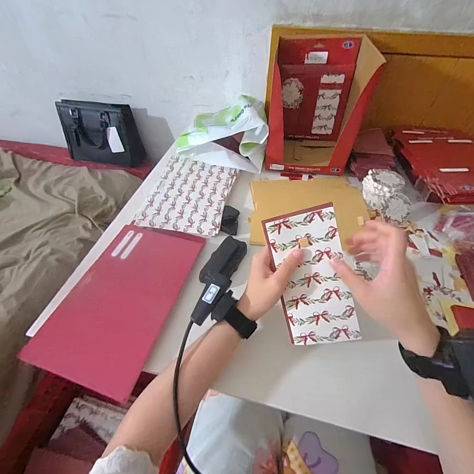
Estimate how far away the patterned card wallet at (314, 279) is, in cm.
30.0
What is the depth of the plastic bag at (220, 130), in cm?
61.4
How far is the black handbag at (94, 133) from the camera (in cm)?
84.9
